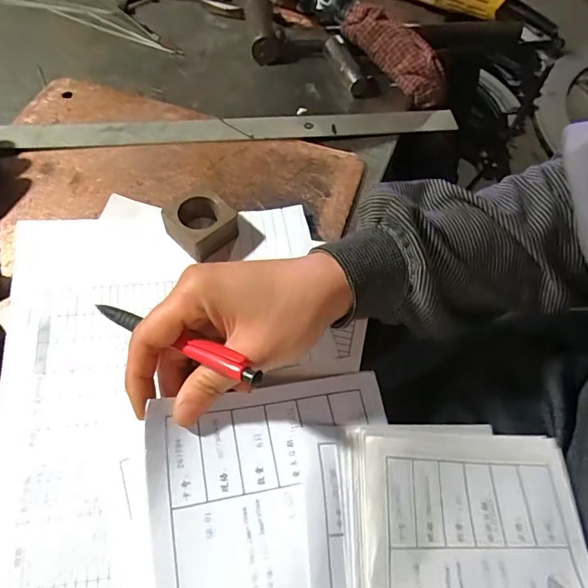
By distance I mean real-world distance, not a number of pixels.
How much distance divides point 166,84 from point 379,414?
37.7cm

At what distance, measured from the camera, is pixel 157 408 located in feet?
0.819

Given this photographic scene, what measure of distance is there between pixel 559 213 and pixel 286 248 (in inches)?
6.93

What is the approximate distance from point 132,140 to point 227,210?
140 mm

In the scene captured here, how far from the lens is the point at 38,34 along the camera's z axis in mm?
484

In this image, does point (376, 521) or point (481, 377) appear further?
point (481, 377)

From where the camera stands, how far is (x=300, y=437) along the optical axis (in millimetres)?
268

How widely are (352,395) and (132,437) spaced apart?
0.134 metres

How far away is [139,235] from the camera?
0.343m

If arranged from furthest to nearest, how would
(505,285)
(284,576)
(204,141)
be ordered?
(204,141)
(505,285)
(284,576)

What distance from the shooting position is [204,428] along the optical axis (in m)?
0.261

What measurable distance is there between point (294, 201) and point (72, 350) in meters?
0.204

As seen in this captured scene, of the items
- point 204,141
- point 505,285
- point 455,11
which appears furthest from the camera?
point 455,11

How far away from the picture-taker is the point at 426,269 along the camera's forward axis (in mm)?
257

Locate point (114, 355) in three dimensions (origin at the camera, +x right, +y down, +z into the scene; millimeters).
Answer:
(-115, 40, 294)

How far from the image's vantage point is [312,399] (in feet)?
0.925

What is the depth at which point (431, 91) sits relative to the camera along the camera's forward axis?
446mm

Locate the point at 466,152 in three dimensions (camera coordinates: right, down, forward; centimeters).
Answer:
(45.7, -37.4, 124.7)

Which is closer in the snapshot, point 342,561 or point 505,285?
point 342,561

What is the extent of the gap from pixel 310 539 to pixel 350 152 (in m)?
0.314

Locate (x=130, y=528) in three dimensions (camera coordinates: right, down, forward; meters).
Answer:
(-0.087, 0.125, 0.241)

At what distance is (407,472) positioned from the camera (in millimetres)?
270

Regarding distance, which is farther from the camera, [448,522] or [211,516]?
[448,522]
